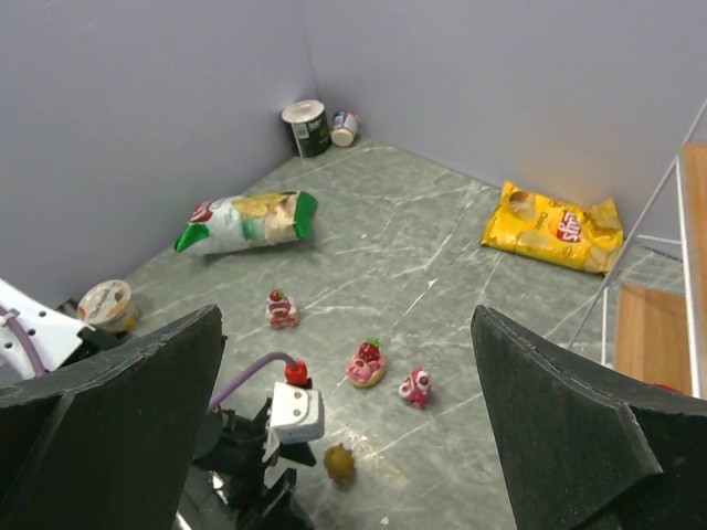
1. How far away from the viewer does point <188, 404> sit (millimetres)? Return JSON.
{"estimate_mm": 120}
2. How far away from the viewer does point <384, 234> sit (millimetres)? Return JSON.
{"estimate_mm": 870}
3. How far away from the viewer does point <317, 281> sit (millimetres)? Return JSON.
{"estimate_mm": 813}
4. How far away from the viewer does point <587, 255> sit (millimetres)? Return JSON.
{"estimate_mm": 737}
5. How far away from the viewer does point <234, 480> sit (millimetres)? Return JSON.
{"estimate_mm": 430}
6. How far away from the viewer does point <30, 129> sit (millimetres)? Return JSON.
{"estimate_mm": 676}
